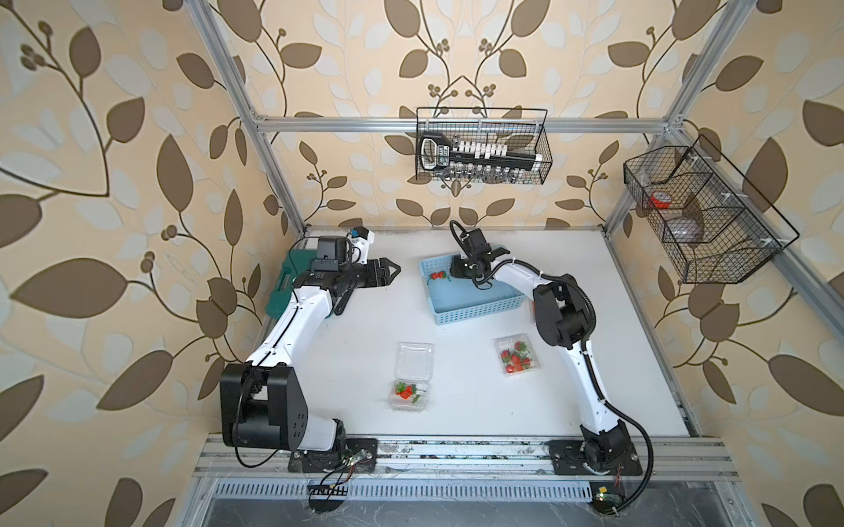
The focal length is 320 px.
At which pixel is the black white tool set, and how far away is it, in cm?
(437, 154), 86.2 cm
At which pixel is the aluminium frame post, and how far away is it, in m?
(203, 11), 0.733 m
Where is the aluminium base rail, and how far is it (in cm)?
(671, 457), 77.1 cm
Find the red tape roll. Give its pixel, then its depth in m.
(660, 200), 0.828 m
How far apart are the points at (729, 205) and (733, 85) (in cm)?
28.8
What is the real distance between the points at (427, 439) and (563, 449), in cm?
32.0
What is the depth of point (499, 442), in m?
0.79
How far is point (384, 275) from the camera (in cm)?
76.0
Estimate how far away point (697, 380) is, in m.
0.85
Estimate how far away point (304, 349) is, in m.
0.52
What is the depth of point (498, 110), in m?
0.93
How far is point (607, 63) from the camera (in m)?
0.83
